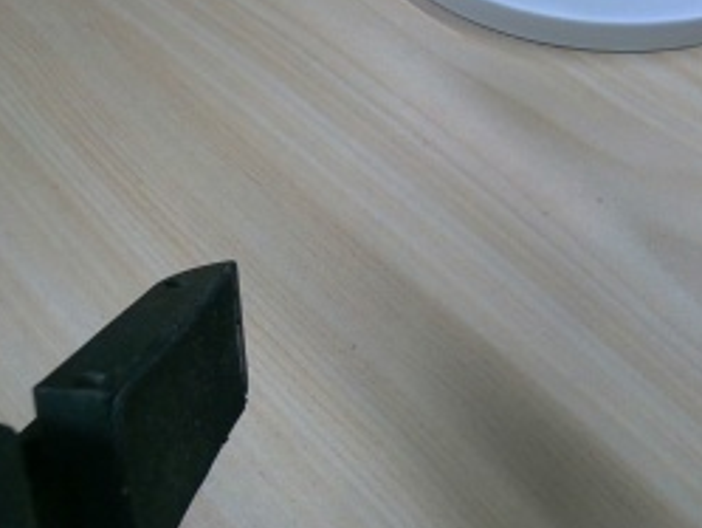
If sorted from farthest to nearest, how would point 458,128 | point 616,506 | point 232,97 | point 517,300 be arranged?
1. point 232,97
2. point 458,128
3. point 517,300
4. point 616,506

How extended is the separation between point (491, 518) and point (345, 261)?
0.265ft

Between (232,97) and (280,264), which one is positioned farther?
(232,97)

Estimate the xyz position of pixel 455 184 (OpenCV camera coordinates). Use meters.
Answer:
(0.032, -0.024, 0.182)

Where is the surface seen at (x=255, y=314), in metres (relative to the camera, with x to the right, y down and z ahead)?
(-0.027, 0.015, 0.183)

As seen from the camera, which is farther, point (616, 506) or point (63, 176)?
point (63, 176)

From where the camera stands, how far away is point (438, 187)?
18.2 cm

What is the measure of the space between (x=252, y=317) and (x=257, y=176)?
4.5cm

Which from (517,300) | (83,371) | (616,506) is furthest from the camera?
(517,300)

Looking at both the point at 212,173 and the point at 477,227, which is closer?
the point at 477,227

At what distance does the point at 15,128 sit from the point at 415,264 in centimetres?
14.8

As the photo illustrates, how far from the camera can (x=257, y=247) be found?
0.189 metres

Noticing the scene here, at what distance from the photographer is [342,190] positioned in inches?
7.44

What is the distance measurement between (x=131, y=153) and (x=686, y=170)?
0.174 metres

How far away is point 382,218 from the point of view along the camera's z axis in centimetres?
18.3

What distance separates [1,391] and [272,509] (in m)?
0.090

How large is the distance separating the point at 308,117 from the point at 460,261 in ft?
0.228

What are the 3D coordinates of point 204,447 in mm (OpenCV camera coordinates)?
(-20, 25, 86)

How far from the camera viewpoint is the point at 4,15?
241 mm

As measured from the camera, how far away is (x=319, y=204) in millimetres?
189

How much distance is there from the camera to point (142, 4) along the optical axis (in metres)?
0.229

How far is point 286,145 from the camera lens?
0.198 metres

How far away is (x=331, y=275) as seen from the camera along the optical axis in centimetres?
18.2
